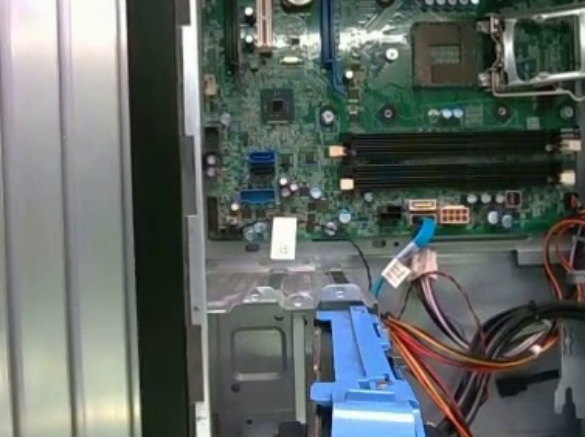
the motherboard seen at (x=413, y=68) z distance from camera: 39 centimeters
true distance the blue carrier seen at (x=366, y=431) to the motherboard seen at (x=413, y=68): 31 centimeters
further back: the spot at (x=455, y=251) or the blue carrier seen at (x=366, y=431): the spot at (x=455, y=251)
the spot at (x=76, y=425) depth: 42 centimeters
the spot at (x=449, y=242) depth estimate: 41 centimeters
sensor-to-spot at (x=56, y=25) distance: 42 centimeters
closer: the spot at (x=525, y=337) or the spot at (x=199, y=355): the spot at (x=199, y=355)
